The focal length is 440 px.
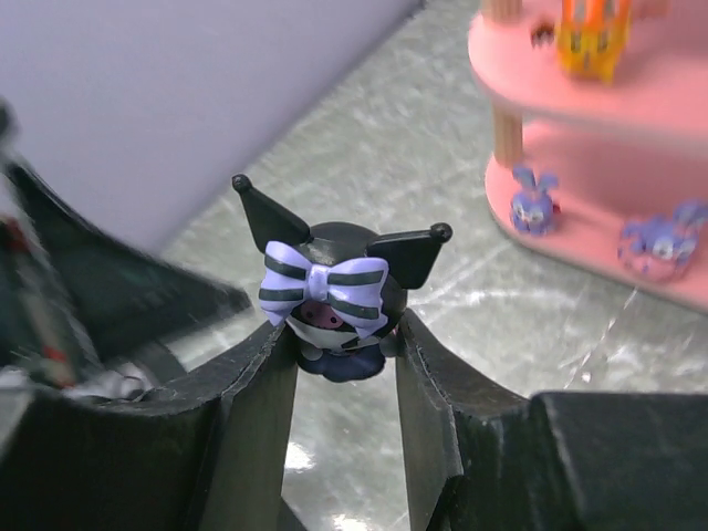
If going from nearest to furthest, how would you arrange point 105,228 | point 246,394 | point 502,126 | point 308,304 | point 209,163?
1. point 246,394
2. point 308,304
3. point 502,126
4. point 105,228
5. point 209,163

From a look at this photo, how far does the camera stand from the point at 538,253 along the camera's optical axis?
0.442 m

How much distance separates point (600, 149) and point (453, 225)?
0.168m

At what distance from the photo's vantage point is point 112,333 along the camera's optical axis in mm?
191

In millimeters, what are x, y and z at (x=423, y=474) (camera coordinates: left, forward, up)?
(-11, 76, -37)

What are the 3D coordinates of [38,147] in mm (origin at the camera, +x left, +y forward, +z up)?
(360, 477, 128)

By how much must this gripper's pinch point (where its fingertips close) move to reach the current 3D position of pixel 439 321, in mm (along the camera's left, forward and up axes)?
(-83, 287, -40)

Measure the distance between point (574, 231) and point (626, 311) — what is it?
8.5 centimetres

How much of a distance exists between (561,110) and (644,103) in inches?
1.81

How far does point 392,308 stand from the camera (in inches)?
4.40

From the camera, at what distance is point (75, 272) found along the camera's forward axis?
18.6 cm

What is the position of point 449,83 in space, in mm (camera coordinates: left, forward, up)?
(-124, 613, 255)

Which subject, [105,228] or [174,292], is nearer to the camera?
[174,292]

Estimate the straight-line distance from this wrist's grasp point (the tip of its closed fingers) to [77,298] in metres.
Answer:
0.122

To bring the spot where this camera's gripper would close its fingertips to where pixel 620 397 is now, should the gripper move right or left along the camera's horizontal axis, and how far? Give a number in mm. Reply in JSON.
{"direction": "right", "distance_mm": 25}

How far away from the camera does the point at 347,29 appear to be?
69.2 cm

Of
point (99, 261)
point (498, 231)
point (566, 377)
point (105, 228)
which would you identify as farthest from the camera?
point (105, 228)

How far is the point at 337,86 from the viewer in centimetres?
68.7

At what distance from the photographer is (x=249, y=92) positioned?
62.5 centimetres

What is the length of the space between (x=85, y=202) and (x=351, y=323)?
0.560m

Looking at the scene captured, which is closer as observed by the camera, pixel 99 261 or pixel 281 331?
pixel 281 331

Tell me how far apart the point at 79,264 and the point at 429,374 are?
171mm

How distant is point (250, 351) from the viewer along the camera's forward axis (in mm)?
100

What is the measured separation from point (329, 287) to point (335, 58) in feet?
2.261

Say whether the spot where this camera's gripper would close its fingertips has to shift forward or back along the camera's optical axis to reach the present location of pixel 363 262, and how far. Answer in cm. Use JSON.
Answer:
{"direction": "back", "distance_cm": 4.8}

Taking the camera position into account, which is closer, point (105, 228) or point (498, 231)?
point (498, 231)

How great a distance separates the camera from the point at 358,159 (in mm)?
587
